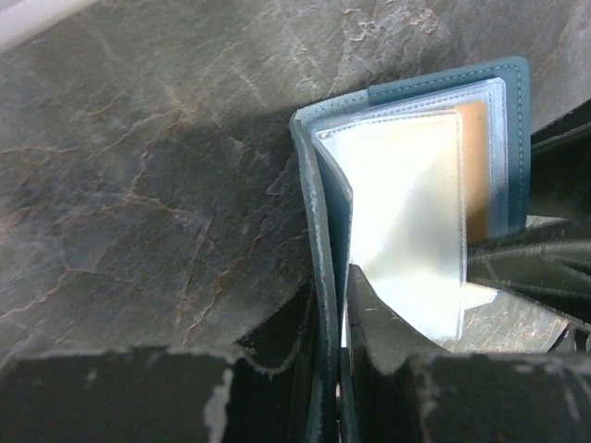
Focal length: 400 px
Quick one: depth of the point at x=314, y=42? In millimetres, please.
I'd say 130 mm.

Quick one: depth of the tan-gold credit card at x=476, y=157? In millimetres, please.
I'd say 139 mm.

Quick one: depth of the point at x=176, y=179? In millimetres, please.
I'd say 121 mm.

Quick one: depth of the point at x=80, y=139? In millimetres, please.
I'd say 107 mm.

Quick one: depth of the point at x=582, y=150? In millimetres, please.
I'd say 142 mm.

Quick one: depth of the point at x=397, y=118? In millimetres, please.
I'd say 128 mm.

